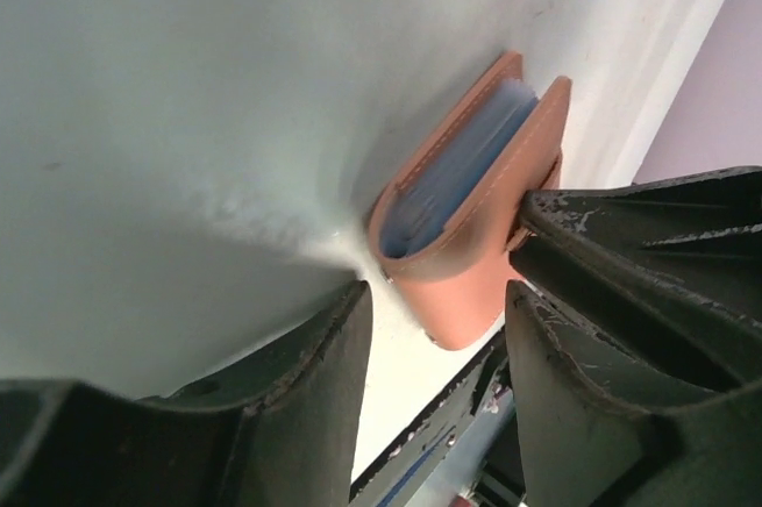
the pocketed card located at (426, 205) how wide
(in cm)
roughly 1.4 cm
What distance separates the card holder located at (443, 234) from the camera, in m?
roughly 0.130 m
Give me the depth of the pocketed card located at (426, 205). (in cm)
roughly 13.5 cm
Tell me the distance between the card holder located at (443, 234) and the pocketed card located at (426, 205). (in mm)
roughly 10 mm
